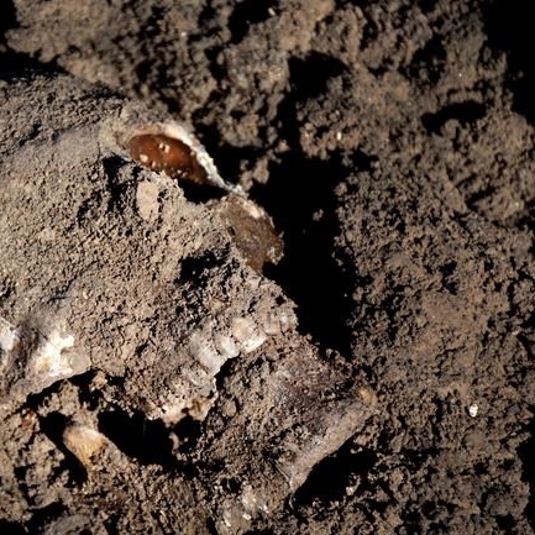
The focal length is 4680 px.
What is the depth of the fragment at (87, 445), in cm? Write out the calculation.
Edge pixels: (65, 427), (100, 452)
Real span ≈ 1.8 cm
Span in pixels = sqrt((100 - 65)^2 + (452 - 427)^2) = 43 px
Depth = focal length * real span / span in pixels = 4680 * 1.8 / 43 = 195.9 cm
